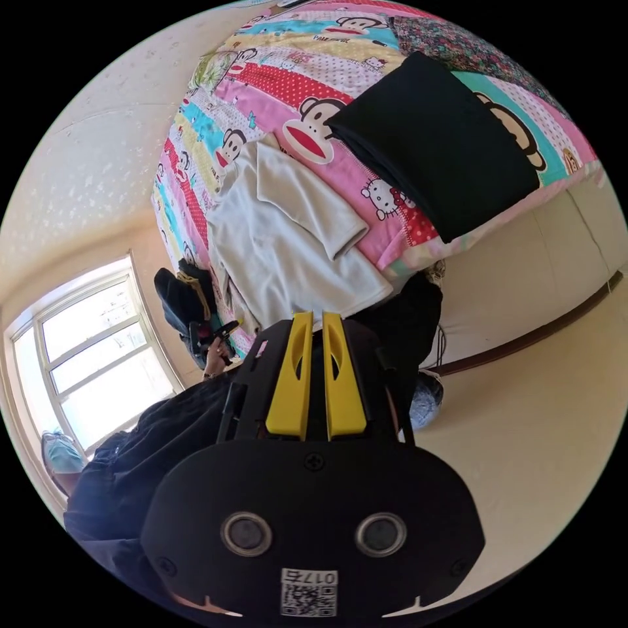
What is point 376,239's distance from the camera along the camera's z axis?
291 mm

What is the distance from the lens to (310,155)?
0.296 metres

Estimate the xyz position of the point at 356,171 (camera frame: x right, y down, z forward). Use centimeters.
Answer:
(8.2, -27.2, 26.5)

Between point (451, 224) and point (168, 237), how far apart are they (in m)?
1.406

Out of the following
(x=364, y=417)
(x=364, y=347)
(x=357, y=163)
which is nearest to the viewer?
(x=364, y=417)

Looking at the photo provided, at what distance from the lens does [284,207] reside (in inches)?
14.00

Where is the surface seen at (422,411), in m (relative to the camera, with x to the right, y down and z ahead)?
(0.358, 0.294, 0.489)

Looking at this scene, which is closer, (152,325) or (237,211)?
(237,211)

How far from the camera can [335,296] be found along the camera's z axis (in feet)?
1.251

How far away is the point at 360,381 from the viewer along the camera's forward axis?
0.074 meters

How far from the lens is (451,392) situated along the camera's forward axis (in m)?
0.655

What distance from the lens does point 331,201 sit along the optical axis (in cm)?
30.3

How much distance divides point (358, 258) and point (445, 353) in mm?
814

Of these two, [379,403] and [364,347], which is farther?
[364,347]

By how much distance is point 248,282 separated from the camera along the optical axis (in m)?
0.536

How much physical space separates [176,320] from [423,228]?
2.903 ft

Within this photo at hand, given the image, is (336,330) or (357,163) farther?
(357,163)

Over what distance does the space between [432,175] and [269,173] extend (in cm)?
34.5

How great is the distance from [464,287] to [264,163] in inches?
34.30

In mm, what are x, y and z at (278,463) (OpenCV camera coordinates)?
(-10, 41, 44)

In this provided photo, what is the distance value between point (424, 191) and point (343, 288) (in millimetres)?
230

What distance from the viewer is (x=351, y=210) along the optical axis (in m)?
0.288

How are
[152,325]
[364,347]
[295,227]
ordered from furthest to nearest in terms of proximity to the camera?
[152,325]
[295,227]
[364,347]
